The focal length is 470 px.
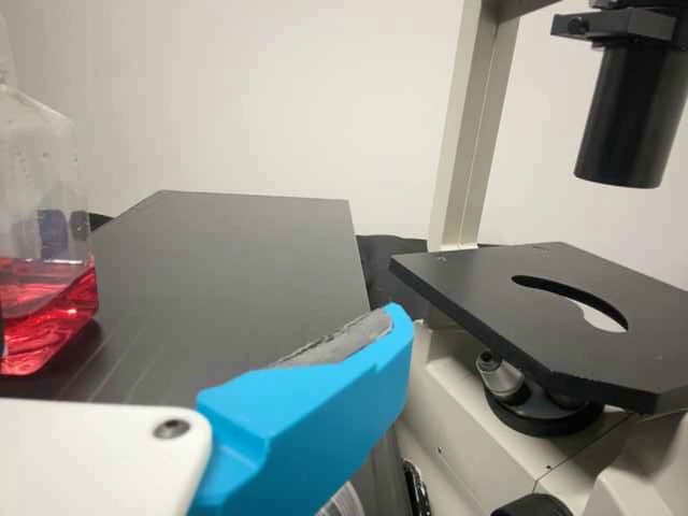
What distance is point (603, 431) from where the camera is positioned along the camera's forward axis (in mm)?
291

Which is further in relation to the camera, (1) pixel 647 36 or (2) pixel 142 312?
(2) pixel 142 312

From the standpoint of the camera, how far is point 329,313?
312 mm

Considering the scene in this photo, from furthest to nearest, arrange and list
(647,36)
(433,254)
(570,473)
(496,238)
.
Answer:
1. (496,238)
2. (433,254)
3. (570,473)
4. (647,36)

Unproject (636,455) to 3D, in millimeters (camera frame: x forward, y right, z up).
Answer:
(247, 153, -104)

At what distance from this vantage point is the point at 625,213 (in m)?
1.029

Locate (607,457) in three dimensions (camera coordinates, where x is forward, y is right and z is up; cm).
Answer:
(27.8, 15.4, -11.8)

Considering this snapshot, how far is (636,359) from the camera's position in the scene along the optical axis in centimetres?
23.7

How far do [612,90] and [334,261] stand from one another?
0.761 feet

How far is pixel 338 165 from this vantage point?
1008mm

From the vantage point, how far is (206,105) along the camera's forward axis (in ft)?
3.161

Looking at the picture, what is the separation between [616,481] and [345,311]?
17.5cm

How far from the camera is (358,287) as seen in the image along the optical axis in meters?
0.355

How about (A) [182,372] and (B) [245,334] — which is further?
(B) [245,334]

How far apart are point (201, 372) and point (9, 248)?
0.104 metres

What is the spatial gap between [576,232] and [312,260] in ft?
2.770

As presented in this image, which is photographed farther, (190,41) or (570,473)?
(190,41)

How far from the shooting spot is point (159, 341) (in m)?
0.266

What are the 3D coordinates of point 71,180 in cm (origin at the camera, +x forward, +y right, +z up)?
(24.9, -14.4, 4.0)

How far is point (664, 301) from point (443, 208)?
0.560 ft

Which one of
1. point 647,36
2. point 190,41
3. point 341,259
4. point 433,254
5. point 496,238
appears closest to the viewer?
point 647,36

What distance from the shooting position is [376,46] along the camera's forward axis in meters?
0.927

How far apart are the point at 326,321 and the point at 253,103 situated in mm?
771
